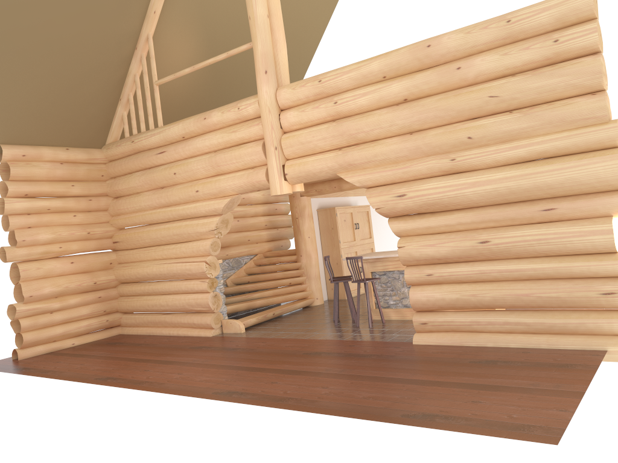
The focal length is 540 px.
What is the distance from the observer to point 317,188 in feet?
43.0

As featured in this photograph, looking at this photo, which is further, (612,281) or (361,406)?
(612,281)

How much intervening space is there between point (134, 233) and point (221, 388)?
624cm

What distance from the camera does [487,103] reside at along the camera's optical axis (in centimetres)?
731

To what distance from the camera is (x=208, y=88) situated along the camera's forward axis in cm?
1397

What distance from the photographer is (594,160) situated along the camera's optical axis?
21.5 ft

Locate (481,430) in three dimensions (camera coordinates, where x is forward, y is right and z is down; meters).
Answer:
(4.66, 1.50, 1.74)

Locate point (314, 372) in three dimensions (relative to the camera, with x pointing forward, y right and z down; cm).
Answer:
(721, 8, 190)

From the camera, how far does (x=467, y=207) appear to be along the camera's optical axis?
7.71 metres

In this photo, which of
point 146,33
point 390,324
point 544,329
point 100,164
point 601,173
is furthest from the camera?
point 100,164

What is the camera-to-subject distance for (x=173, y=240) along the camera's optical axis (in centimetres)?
1152

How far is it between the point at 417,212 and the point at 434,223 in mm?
312

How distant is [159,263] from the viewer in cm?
1165

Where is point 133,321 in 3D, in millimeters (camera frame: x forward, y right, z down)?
(12377, -4054, 2073)

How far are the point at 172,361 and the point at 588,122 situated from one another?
281 inches

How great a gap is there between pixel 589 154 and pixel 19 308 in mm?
10539

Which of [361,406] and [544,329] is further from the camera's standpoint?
[544,329]

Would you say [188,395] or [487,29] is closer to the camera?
[188,395]

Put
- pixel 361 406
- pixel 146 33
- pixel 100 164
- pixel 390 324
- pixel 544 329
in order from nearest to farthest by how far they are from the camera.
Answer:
1. pixel 361 406
2. pixel 544 329
3. pixel 390 324
4. pixel 146 33
5. pixel 100 164

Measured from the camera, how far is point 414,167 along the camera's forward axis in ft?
26.3

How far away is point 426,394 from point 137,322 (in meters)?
8.33

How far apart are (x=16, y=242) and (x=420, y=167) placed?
28.0 ft

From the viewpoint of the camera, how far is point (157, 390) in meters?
7.25
